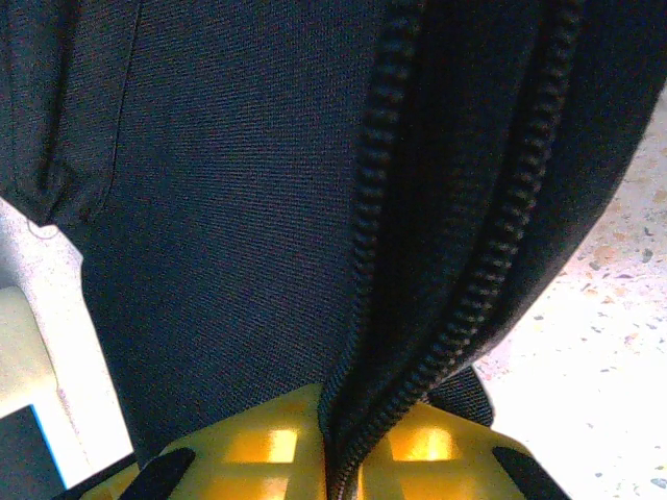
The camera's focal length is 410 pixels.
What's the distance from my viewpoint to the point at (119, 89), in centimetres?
Approximately 20.3 cm.

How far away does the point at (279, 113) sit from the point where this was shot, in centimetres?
Roughly 14.9 cm from the viewpoint.

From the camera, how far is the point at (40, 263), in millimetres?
Roughly 360 mm from the viewpoint.

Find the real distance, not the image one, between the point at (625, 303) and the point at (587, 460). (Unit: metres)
That's roughly 0.053 m.

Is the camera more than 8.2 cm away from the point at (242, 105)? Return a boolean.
True

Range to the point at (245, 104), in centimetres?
About 15.7 cm from the camera.

